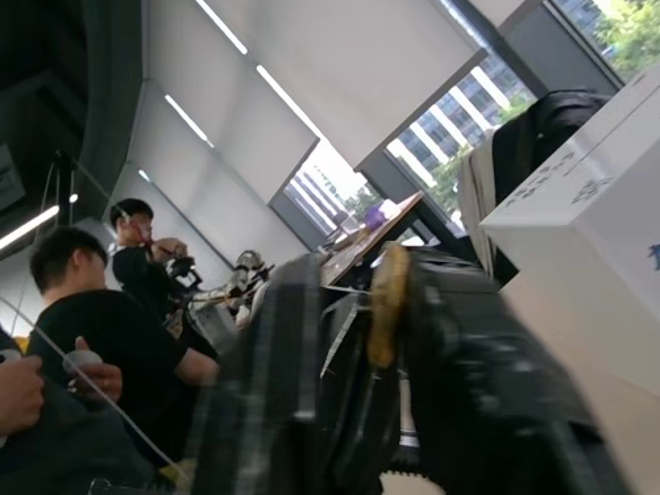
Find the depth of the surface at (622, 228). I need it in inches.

It's 9.9in away.

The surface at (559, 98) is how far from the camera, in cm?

The camera is 91.7cm from the surface at (559, 98).

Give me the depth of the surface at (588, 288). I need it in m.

Around 0.293m.

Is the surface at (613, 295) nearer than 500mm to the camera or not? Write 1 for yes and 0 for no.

1

